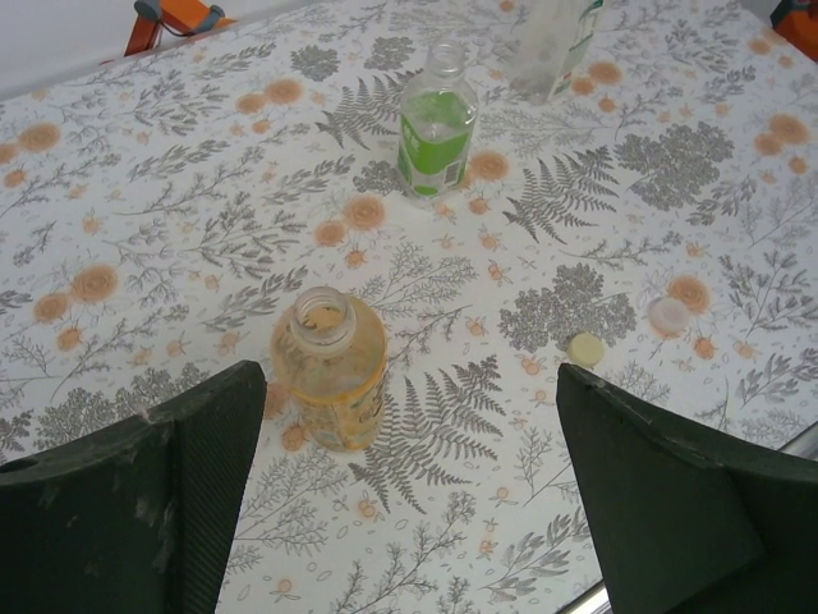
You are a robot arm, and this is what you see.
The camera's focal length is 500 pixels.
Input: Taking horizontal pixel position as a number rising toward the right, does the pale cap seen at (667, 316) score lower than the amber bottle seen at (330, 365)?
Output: no
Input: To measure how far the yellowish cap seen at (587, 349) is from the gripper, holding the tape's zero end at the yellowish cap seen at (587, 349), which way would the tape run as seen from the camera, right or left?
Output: left
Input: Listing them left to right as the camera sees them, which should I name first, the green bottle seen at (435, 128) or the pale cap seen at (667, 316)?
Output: the green bottle
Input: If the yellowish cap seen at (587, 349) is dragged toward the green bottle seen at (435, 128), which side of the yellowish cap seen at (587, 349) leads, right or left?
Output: left
